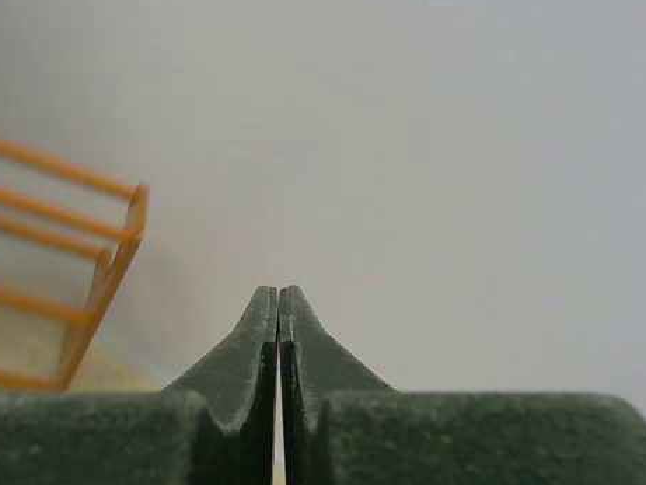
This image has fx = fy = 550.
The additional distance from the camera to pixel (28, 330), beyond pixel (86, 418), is 28.8 inches.
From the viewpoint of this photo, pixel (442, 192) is 26.0 inches away.
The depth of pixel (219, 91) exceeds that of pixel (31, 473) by 25.3 inches.
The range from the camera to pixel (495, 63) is 23.6 inches.
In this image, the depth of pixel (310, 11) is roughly 24.4 inches.
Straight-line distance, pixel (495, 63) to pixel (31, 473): 25.0 inches.
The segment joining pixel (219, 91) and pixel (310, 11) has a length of 5.8 inches.
